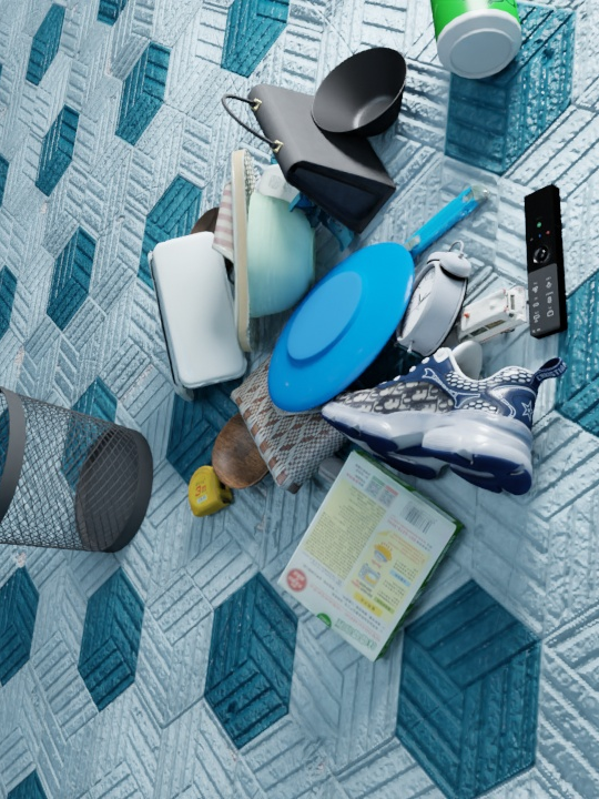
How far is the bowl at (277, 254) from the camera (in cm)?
122.8
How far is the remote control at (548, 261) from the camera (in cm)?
96.5
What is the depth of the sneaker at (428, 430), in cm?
99.4
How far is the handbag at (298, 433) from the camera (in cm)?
118.4
